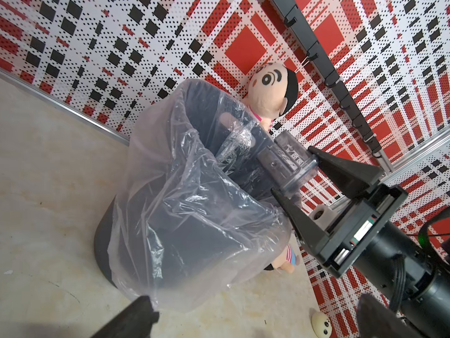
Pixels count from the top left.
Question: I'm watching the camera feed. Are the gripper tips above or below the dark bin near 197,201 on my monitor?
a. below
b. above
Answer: a

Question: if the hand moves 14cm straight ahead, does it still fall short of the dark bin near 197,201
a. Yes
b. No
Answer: b

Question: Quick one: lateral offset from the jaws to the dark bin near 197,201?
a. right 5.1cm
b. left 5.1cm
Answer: b

